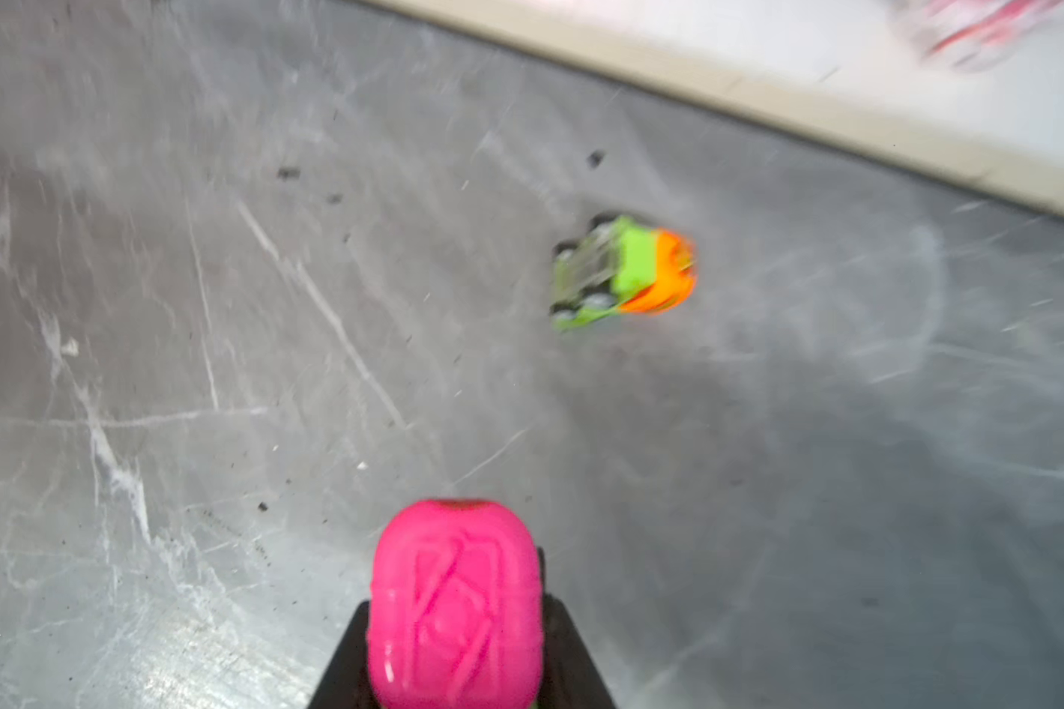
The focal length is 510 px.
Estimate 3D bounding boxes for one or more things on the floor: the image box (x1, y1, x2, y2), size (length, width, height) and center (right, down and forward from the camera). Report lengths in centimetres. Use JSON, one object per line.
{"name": "green and orange toy car", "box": [550, 213, 696, 329], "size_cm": [4.5, 3.2, 4.4], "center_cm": [3.1, -2.7, 19.8]}

